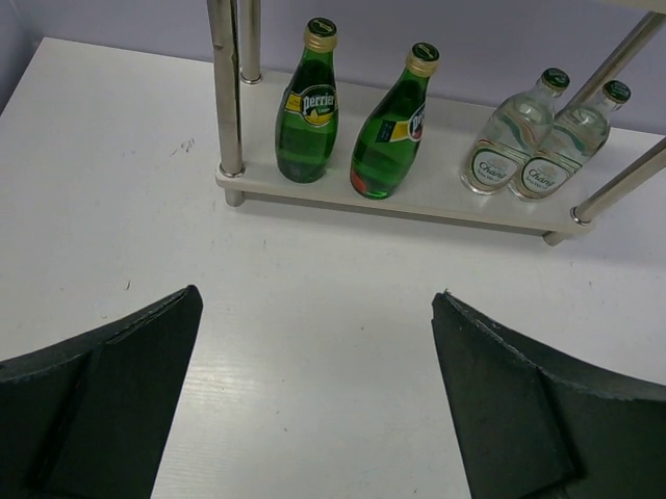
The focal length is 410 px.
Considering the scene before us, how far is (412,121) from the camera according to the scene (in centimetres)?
39.6

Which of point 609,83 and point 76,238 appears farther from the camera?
point 76,238

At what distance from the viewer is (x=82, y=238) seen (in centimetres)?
48.6

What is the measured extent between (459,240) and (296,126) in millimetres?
289

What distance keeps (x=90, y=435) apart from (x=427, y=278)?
48.5 cm

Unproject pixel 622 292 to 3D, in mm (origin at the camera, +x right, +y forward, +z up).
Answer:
(417, 576, -58)

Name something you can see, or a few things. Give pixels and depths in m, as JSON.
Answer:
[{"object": "green bottles", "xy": [306, 110], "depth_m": 0.399}]

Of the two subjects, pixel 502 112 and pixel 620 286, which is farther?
pixel 620 286

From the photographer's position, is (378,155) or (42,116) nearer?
(378,155)

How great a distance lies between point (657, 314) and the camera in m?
0.568

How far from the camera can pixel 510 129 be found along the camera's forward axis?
1.419ft

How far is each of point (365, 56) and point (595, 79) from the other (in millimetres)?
319

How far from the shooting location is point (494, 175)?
484 mm

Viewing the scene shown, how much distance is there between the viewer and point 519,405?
0.080 m

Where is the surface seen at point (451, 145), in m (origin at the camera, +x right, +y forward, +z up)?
(0.165, 0.561, 0.148)

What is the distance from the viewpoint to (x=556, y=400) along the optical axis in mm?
67

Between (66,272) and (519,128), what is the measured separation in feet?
1.733

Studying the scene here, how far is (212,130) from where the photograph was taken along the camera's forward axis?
587 mm
